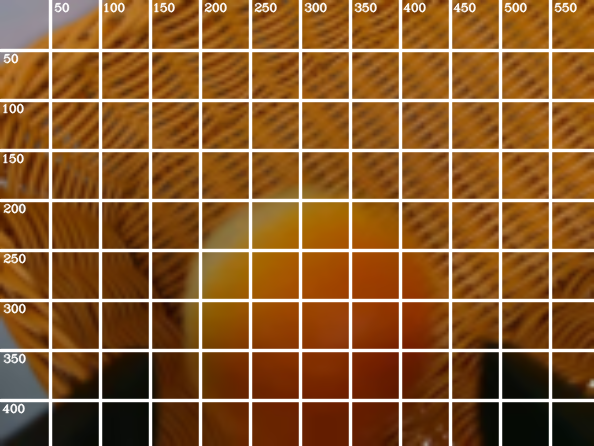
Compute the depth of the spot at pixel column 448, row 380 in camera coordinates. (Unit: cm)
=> 22.6
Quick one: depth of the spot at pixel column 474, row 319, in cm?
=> 23.3
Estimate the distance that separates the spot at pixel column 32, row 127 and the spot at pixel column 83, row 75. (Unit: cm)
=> 2.5
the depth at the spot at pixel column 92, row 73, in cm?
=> 20.1
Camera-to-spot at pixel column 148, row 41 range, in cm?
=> 20.7
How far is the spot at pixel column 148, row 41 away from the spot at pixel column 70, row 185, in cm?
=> 6.1
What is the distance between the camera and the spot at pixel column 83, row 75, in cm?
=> 20.0
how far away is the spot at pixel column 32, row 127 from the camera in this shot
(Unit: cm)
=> 19.6
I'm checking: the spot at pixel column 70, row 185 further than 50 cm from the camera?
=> no
